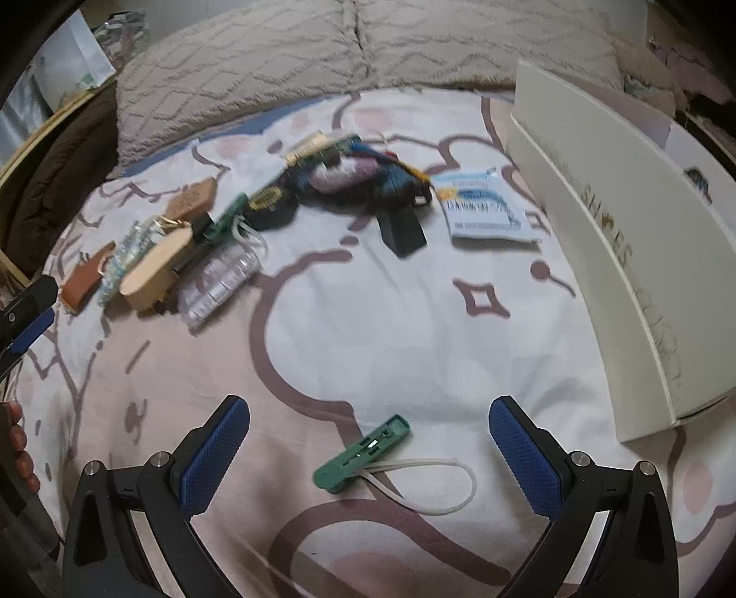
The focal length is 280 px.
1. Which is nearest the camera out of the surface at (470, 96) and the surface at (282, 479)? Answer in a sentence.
The surface at (282, 479) is closest.
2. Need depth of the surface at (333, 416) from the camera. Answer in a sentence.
The camera is 13.7 cm from the surface at (333, 416).
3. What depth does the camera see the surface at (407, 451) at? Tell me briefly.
Maybe 12.4 cm.
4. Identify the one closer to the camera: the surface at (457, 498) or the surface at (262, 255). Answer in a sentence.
The surface at (457, 498) is nearer the lens.
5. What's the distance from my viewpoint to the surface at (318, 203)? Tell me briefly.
Depth: 22.2 cm.
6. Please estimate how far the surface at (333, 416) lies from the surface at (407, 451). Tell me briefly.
Looks like 4.1 cm.
